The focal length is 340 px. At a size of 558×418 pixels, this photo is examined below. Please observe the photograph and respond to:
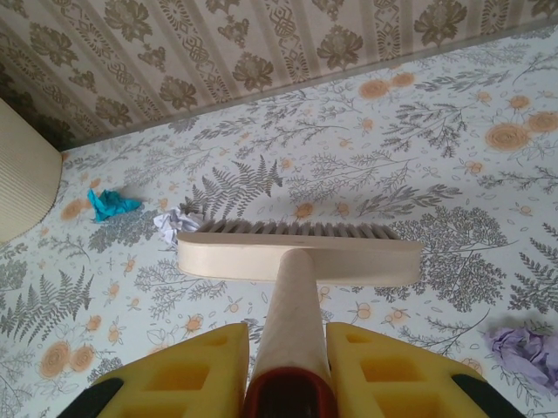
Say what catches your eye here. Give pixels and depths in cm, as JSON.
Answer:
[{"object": "white scrap", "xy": [177, 224], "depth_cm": 40.7}, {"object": "brush", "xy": [301, 257], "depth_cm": 18.5}, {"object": "lilac scrap", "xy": [527, 348], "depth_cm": 24.8}]

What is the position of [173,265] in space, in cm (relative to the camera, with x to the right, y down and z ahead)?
(-13.2, 6.9, 41.7)

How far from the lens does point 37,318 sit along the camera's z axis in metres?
0.44

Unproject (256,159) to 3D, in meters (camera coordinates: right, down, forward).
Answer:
(-0.034, -0.068, 0.472)

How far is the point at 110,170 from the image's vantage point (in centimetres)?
57.0

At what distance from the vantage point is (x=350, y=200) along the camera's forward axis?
0.39 meters

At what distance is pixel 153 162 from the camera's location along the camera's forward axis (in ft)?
1.78

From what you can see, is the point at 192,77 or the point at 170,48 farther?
the point at 192,77

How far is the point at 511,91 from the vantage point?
0.40 meters

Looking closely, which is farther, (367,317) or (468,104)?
(468,104)

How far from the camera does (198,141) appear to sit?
0.54m

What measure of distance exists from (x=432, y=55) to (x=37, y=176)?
0.64 meters

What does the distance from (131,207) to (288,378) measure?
46.0 cm

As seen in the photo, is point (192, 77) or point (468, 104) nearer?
point (468, 104)

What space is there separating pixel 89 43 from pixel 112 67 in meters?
0.04

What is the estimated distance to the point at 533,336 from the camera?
24.7 centimetres

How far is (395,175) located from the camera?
1.268ft

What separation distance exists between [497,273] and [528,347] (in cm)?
6.9
